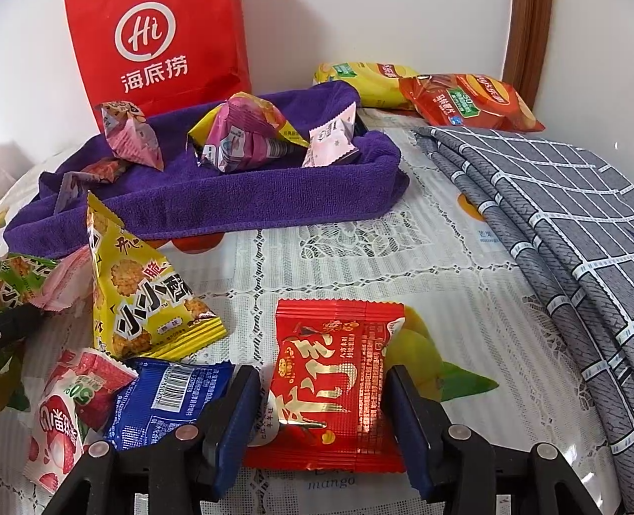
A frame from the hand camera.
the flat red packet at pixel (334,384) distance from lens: 9.8 centimeters.
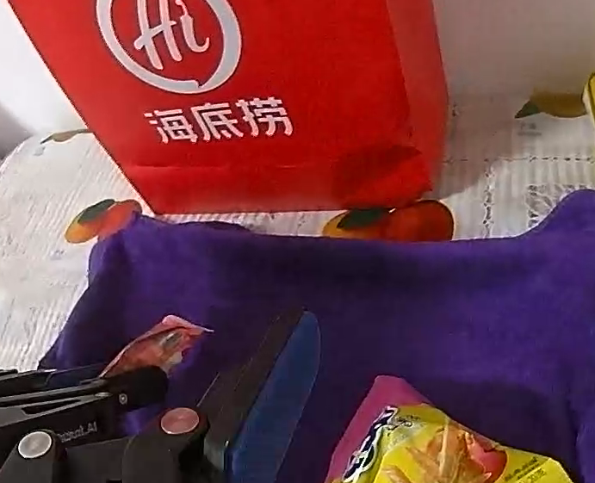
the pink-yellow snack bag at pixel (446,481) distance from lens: 17.3 centimeters.
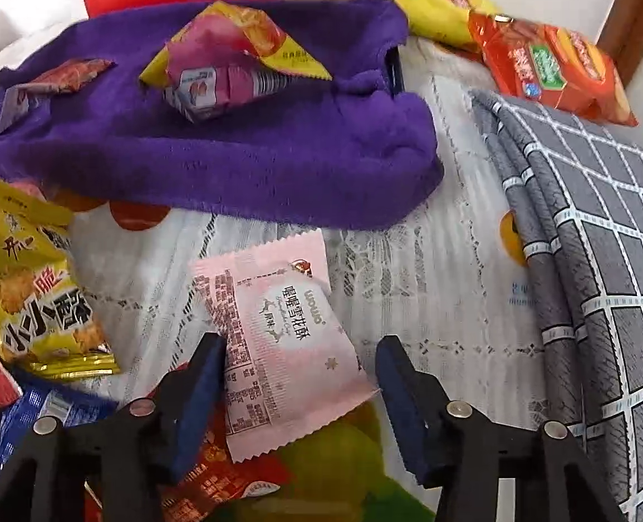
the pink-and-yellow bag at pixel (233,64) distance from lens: 15.0 centimeters.
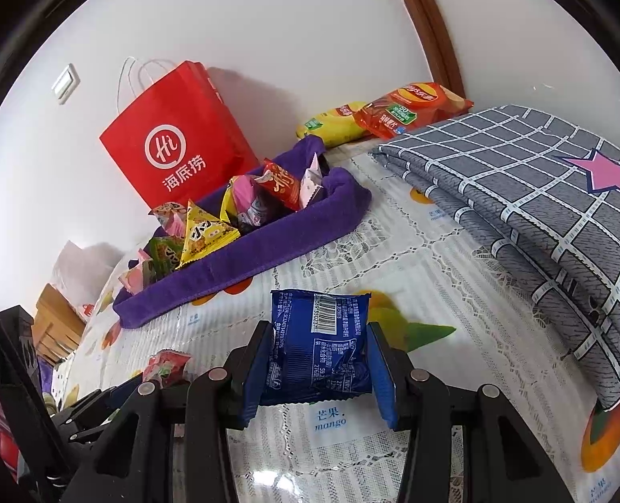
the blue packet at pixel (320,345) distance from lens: 10.3 centimeters.
